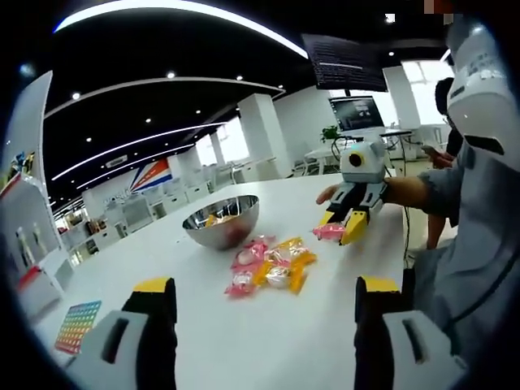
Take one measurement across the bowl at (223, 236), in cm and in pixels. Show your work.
True span ~ 15.7 cm
Edge pixels: (189, 235), (258, 214)
Apparent span = sqrt((258 - 189)**2 + (235 - 214)**2) = 72 px
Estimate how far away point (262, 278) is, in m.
0.25
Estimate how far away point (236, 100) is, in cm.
452.0
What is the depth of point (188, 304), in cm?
23.3
